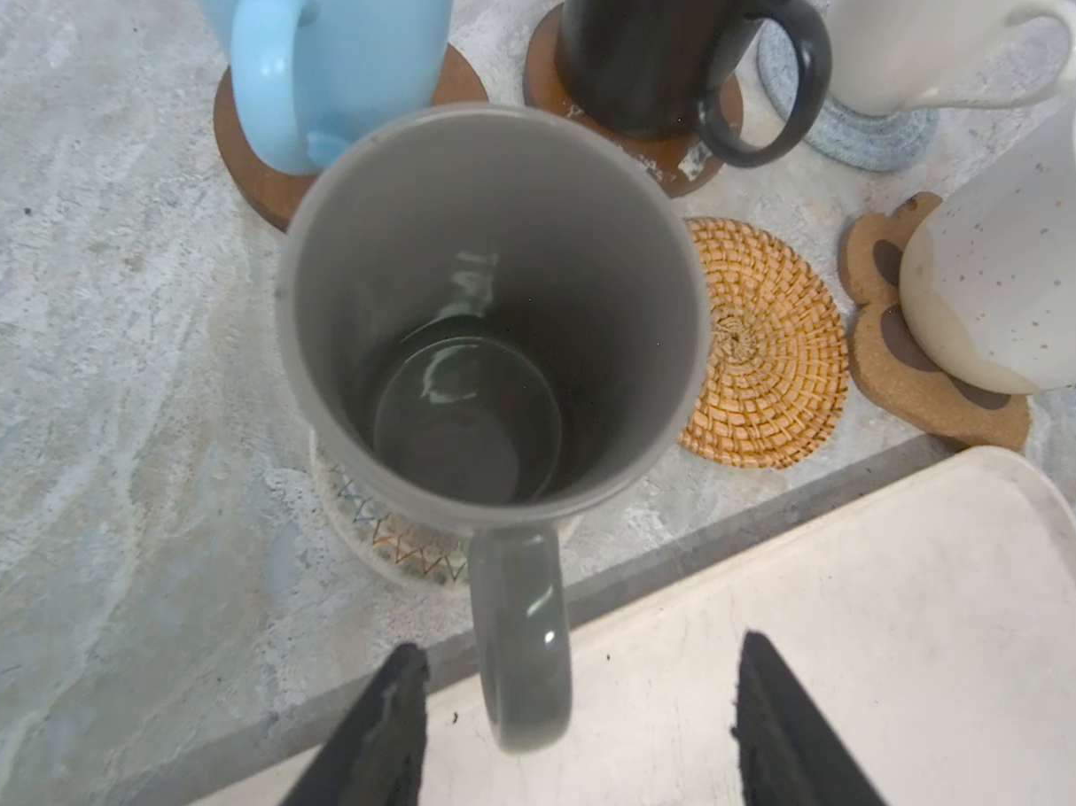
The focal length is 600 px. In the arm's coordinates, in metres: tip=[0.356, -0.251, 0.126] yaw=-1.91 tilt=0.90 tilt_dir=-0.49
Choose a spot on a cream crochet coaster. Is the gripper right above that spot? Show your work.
Cream crochet coaster: pixel (380, 530)
Where the gripper would land: (553, 670)
Offset right in the picture ≈ -0.041 m
Offset up in the picture ≈ 0.032 m
Picture right, in the arm's axes = (cos(yaw), sin(yaw)) = (cos(-1.91), sin(-1.91)) = (-0.333, -0.943)
Picture up, in the arm's axes = (-sin(yaw), cos(yaw)) = (0.943, -0.333)
Move = offset right × picture right + offset up × picture up = -0.041 × (-0.333, -0.943) + 0.032 × (0.943, -0.333) = (0.044, 0.028) m
Goal = tip + move = (0.356, -0.251) + (0.044, 0.028) = (0.400, -0.223) m
Length of the move = √(0.044² + 0.028²) = 0.052 m
Lined up (within 0.02 m)? 0.052 ≥ 0.02, so no
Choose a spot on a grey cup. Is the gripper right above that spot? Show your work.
Grey cup: pixel (489, 300)
Where the gripper would land: (553, 670)
Offset right in the picture ≈ -0.012 m
Offset up in the picture ≈ 0.097 m
Picture right, in the arm's axes = (cos(yaw), sin(yaw)) = (cos(-1.91), sin(-1.91)) = (-0.333, -0.943)
Picture up, in the arm's axes = (-sin(yaw), cos(yaw)) = (0.943, -0.333)
Move = offset right × picture right + offset up × picture up = -0.012 × (-0.333, -0.943) + 0.097 × (0.943, -0.333) = (0.095, -0.021) m
Goal = tip + move = (0.356, -0.251) + (0.095, -0.021) = (0.451, -0.272) m
Length of the move = √(0.095² + (-0.021)²) = 0.097 m
Lined up (within 0.02 m)? 0.097 ≥ 0.02, so no
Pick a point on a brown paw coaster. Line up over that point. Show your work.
Brown paw coaster: pixel (872, 337)
Where the gripper would land: (553, 670)
Offset right in the picture ≈ 0.163 m
Offset up in the picture ≈ 0.115 m
Picture right, in the arm's axes = (cos(yaw), sin(yaw)) = (cos(-1.91), sin(-1.91)) = (-0.333, -0.943)
Picture up, in the arm's axes = (-sin(yaw), cos(yaw)) = (0.943, -0.333)
Move = offset right × picture right + offset up × picture up = 0.163 × (-0.333, -0.943) + 0.115 × (0.943, -0.333) = (0.054, -0.192) m
Goal = tip + move = (0.356, -0.251) + (0.054, -0.192) = (0.410, -0.443) m
Length of the move = √(0.054² + (-0.192)²) = 0.199 m
Lined up before the move (within 0.02 m)? 0.199 ≥ 0.02, so no
